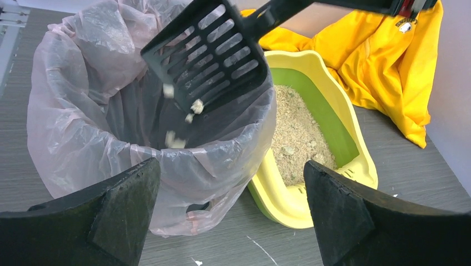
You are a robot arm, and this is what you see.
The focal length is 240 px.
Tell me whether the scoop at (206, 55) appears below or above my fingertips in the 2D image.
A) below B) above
B
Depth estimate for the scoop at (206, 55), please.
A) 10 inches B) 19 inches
A
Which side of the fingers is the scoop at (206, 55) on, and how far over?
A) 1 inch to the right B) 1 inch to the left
B
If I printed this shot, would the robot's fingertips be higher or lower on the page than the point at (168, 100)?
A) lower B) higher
A
